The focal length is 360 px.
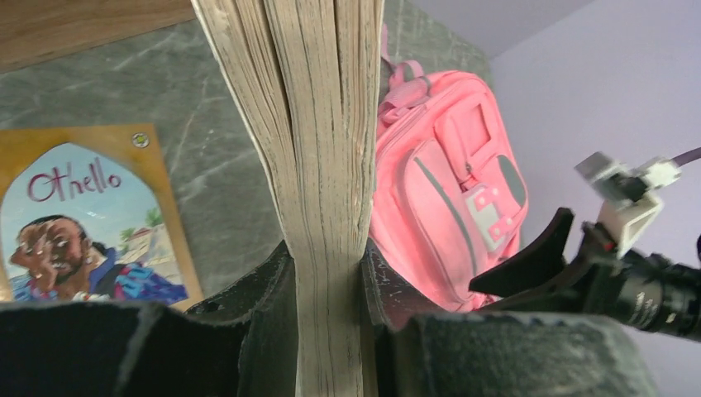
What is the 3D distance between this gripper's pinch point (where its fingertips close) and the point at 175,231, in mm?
219

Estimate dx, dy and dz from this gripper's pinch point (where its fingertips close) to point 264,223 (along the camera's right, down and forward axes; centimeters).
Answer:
(-9.0, 0.8, 25.1)

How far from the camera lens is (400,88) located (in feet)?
1.801

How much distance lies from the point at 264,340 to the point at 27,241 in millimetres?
273

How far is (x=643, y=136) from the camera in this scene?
0.668m

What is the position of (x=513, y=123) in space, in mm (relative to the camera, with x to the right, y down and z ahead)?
(401, -188, 866)

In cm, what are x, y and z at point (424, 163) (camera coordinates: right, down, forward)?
(9.8, -4.9, 46.6)

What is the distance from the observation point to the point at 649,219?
257 mm

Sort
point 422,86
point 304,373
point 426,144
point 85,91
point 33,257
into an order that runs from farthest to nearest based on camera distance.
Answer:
point 422,86 → point 426,144 → point 85,91 → point 33,257 → point 304,373

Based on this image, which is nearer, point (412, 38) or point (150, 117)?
point (150, 117)

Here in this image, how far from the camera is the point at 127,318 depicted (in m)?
0.034

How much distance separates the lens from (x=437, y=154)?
49.3cm

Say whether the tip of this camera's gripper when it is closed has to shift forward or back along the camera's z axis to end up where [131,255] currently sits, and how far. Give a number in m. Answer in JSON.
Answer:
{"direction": "forward", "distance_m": 0.136}

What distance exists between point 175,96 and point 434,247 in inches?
13.38

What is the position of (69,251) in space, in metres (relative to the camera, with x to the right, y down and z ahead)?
(-0.207, 0.038, 0.261)

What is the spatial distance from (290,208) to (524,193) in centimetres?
65.8

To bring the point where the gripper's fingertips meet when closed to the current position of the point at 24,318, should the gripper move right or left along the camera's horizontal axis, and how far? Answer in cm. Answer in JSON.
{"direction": "left", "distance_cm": 2.5}

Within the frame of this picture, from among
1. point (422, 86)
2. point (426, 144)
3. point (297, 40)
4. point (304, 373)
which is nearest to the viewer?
point (297, 40)

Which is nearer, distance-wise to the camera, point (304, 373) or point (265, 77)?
point (265, 77)

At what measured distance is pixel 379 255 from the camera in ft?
0.387

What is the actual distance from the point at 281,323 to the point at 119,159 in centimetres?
28.1

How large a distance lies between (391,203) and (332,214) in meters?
0.340

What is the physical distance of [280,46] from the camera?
0.267 feet

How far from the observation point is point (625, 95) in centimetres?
69.6

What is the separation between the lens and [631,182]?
259 mm
